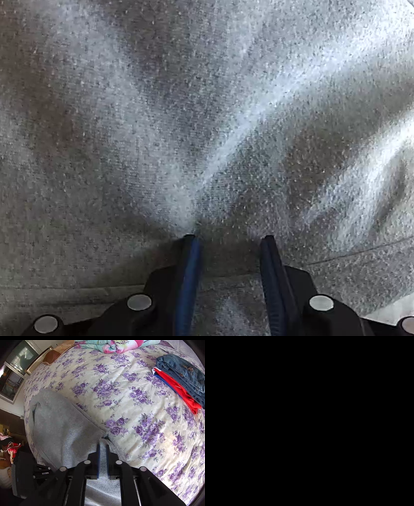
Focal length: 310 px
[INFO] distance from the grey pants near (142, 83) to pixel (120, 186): 0.036 m
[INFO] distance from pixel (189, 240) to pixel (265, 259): 0.027 m
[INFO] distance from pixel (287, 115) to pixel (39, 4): 0.107 m
